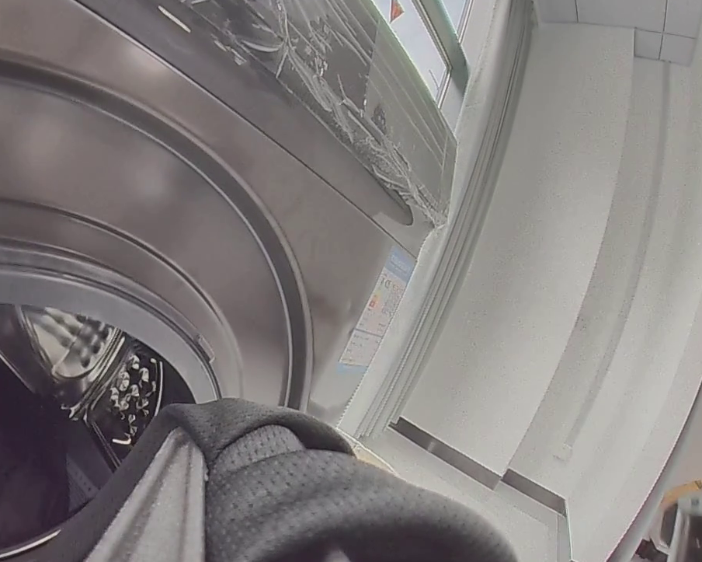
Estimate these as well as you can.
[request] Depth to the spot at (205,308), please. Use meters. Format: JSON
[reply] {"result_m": 0.212}
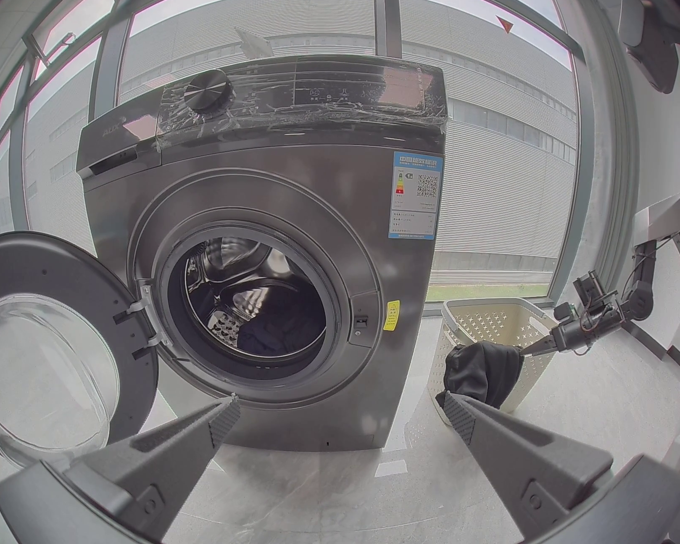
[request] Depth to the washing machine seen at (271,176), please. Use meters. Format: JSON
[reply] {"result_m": 0.255}
